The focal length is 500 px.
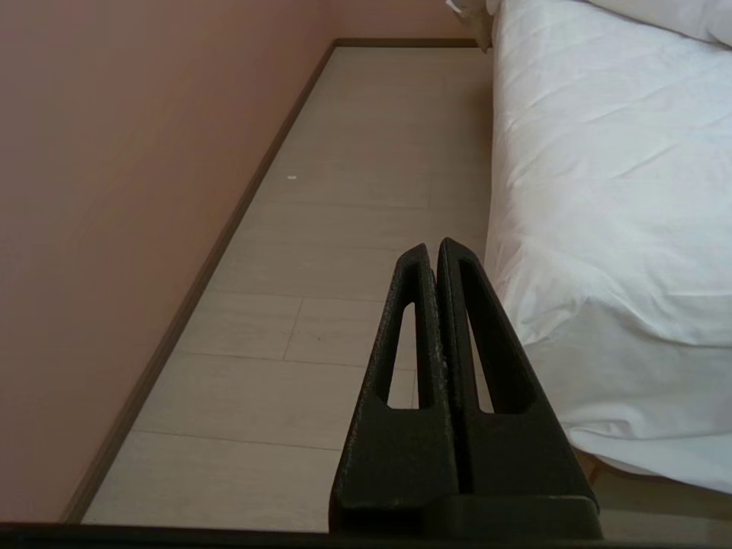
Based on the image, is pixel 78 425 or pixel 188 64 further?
pixel 188 64

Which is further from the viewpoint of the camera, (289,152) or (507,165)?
(289,152)

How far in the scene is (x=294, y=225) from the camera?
1.502 metres

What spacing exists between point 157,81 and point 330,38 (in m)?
1.613

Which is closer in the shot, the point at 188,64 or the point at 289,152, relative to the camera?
the point at 188,64

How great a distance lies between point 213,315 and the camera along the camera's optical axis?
1.237 m

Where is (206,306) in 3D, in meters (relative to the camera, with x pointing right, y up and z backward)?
(-0.397, -0.081, -1.260)

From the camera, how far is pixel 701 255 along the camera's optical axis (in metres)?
0.475

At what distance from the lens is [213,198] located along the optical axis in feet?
4.442

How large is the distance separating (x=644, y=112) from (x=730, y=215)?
0.774 ft

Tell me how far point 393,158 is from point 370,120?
0.306 m

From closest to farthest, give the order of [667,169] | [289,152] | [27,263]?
[667,169] → [27,263] → [289,152]

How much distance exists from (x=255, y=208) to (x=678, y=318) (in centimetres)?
130.2

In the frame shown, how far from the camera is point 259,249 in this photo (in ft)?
4.663

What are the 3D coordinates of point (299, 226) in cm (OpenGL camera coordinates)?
(-19.8, 14.4, -150.1)

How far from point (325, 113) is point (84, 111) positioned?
4.165 ft

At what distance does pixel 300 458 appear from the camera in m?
0.944

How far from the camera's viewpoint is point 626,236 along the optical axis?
495 millimetres

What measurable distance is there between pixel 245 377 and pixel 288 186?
76.7cm

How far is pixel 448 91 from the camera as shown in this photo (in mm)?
2170

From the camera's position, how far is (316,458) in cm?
94.2

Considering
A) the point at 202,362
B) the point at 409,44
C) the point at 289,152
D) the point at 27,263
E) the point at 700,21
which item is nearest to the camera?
the point at 27,263

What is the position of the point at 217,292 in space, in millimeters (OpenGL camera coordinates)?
(-380, -47, -1298)
